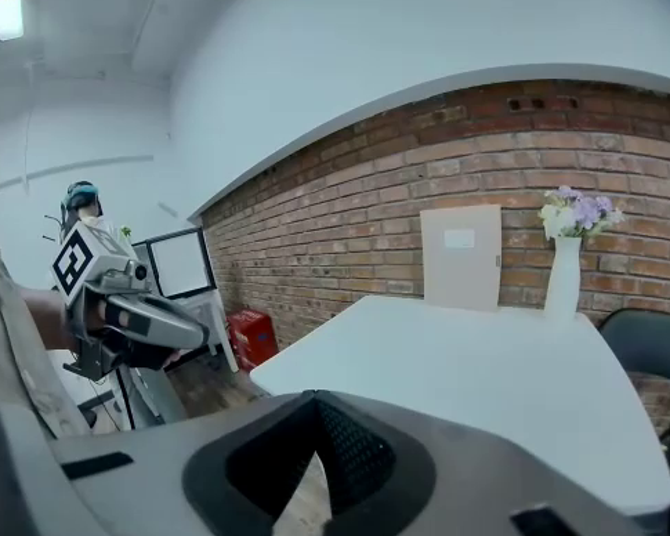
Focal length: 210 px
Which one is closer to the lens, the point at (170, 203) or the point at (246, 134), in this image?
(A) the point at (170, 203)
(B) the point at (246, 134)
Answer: (B) the point at (246, 134)
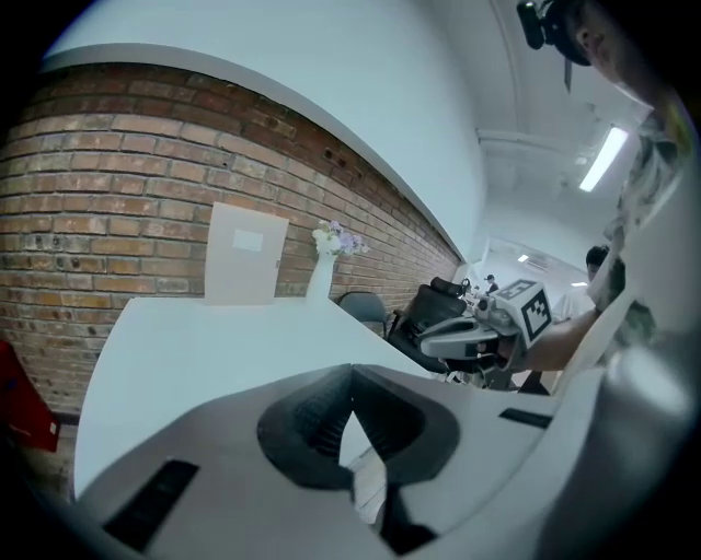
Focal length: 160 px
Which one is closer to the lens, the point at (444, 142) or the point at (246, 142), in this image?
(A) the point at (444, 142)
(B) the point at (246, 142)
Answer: (B) the point at (246, 142)
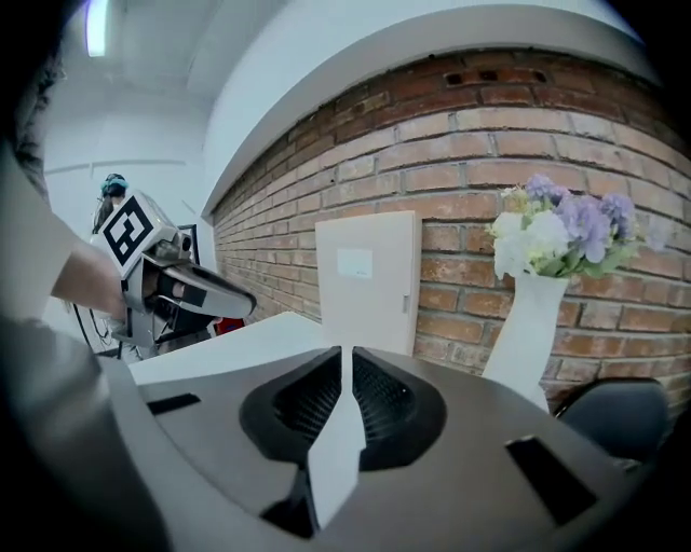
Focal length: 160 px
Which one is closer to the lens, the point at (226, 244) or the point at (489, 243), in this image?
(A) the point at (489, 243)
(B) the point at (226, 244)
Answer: (A) the point at (489, 243)
